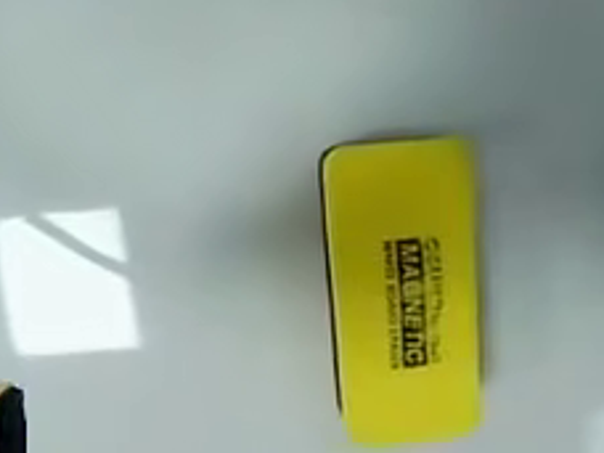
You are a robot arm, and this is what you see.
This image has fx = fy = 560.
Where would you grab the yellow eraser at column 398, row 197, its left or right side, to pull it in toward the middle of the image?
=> Left
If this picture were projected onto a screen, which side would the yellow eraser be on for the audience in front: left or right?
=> Right
